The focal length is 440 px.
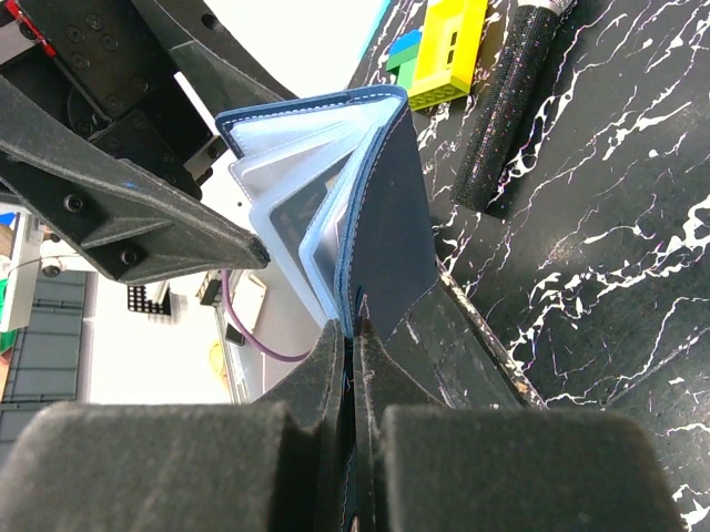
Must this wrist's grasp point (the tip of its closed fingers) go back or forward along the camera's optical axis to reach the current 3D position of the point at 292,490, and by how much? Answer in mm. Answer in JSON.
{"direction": "back", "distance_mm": 108}

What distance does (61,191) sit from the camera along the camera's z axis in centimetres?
16.2

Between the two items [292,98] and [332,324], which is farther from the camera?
[292,98]

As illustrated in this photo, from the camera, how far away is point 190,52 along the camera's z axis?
0.178 meters

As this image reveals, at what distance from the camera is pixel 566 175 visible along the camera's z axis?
37.3 centimetres

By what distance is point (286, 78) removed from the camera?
28.73 inches

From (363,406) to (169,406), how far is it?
0.048 m

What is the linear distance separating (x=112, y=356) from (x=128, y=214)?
2650mm

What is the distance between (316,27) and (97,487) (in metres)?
0.767

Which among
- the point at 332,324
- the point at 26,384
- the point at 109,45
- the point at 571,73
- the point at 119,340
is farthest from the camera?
the point at 119,340

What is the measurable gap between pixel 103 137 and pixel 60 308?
9.218 ft

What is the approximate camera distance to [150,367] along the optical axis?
98.12 inches

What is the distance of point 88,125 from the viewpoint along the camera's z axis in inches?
7.09

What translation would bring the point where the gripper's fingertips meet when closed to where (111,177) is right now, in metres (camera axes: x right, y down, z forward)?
(-0.081, -0.051, -0.004)

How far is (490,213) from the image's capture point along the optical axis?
1.425ft

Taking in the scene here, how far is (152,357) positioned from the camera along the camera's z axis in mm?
2546

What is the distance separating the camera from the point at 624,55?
1.138ft

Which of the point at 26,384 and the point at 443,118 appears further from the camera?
the point at 26,384

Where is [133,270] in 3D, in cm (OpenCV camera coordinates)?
(-9.5, 0.0, 18.6)

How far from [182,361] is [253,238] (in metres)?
2.734

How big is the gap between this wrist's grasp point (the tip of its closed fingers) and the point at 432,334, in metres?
0.344

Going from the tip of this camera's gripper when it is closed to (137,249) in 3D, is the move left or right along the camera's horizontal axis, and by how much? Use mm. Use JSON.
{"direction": "left", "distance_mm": 92}

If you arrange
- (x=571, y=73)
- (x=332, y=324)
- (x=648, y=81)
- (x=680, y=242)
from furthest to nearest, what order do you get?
(x=571, y=73), (x=648, y=81), (x=680, y=242), (x=332, y=324)

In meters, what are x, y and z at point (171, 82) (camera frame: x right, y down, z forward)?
(-0.085, -0.087, 0.199)

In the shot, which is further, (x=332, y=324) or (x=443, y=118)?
(x=443, y=118)

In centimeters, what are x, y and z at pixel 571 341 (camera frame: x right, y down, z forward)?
(17.5, 5.8, 35.0)

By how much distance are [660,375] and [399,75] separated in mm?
423
